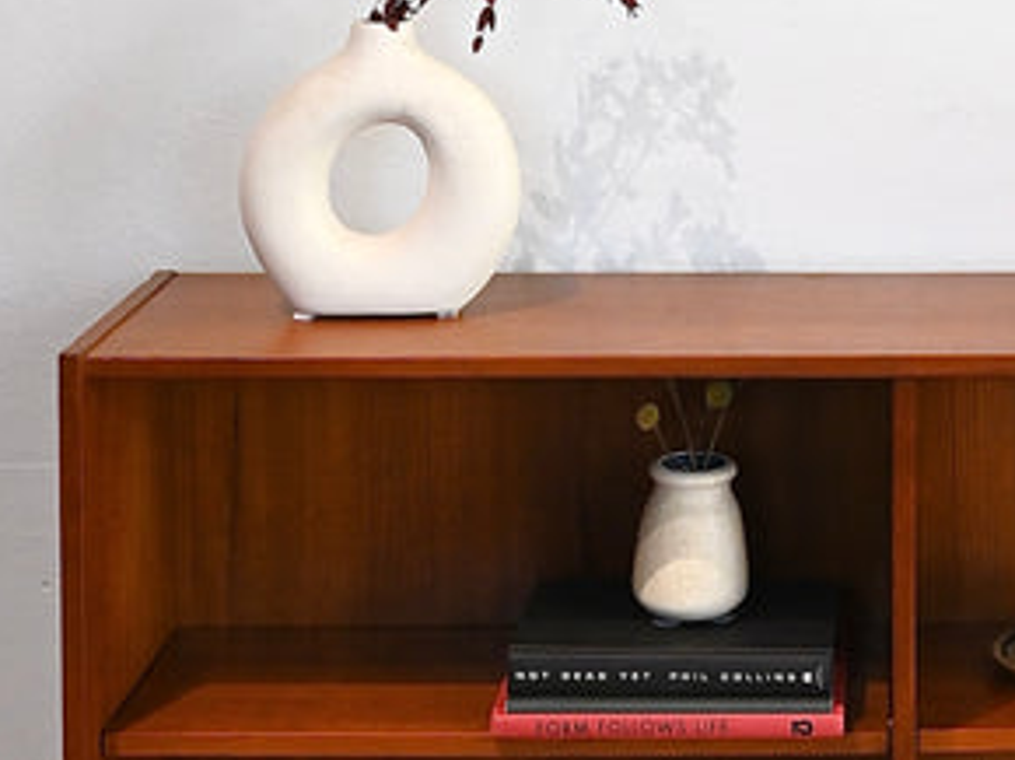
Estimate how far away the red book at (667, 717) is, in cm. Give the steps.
Endpoints: (491, 713), (845, 724)
Actual span ~ 23.6 cm
Span in the image = sqrt((845 - 491)**2 + (724 - 713)**2) = 354 px
Focal length ~ 3020 px
Distance = focal length * actual span / span in the image = 3020 * 23.6 / 354 = 201.3 cm
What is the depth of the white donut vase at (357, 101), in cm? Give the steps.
Endpoints: (375, 22), (375, 318)
Actual span ~ 19.9 cm
Span in the image = 318 - 22 = 296 px
Distance = focal length * actual span / span in the image = 3020 * 19.9 / 296 = 203.0 cm
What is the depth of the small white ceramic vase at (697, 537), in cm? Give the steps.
Endpoints: (689, 451), (689, 622)
Actual span ~ 11.8 cm
Span in the image = 622 - 451 = 171 px
Distance = focal length * actual span / span in the image = 3020 * 11.8 / 171 = 208.4 cm
